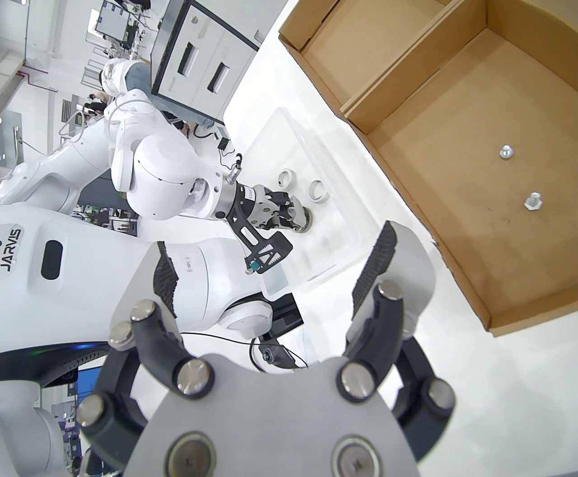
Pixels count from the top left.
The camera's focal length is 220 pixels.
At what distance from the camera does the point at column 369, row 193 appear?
13.8 in
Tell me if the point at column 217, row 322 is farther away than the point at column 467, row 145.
yep
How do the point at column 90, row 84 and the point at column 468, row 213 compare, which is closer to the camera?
the point at column 468, row 213
